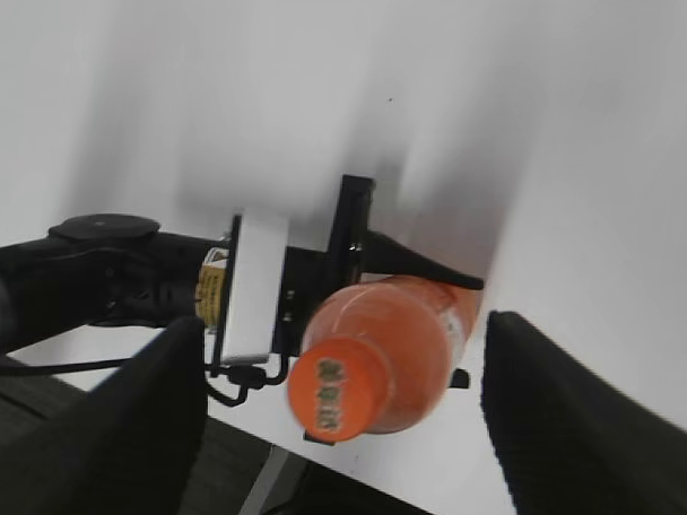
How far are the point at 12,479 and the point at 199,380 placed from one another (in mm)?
49

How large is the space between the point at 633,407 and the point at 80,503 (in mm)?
76

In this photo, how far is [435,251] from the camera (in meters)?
0.392

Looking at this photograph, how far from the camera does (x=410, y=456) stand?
0.407m

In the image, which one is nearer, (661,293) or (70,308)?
(70,308)

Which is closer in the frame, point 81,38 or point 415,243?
point 415,243

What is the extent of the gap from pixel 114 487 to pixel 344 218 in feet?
0.826

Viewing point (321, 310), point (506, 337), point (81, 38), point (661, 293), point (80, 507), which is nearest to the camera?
point (80, 507)

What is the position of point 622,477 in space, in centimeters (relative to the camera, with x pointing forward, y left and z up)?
(6.5, -3.2, -2.6)

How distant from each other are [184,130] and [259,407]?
231mm

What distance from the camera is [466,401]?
1.285 feet

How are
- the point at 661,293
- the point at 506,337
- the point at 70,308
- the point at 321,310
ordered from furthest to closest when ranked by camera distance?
the point at 661,293, the point at 70,308, the point at 321,310, the point at 506,337

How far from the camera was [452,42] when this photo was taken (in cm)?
38.0

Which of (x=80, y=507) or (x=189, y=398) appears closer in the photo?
(x=80, y=507)

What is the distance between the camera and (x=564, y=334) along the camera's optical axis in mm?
368

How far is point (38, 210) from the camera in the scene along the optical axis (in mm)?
509

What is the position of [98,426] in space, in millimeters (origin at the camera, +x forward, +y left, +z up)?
(79, 34, -23)

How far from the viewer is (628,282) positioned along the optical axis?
35.4cm

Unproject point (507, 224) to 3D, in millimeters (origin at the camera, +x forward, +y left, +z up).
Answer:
(375, -112, 23)

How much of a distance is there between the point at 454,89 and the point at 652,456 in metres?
0.345

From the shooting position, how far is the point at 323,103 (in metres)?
0.413

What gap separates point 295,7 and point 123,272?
236 millimetres

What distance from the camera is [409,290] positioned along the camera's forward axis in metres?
0.233
